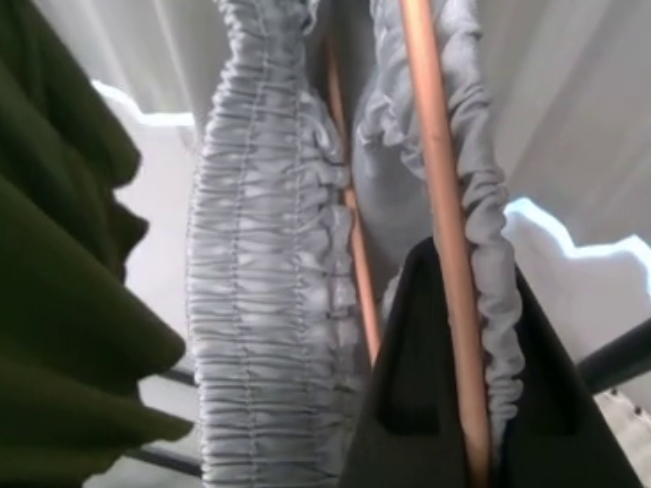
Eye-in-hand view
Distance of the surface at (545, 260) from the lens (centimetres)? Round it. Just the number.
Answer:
123
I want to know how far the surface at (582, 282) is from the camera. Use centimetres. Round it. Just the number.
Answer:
122
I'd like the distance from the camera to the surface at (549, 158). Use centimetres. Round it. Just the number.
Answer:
101
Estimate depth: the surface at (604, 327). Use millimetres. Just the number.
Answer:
1173
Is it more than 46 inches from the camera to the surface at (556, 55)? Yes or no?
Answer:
No
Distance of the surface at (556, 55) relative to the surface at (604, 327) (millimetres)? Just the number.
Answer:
654
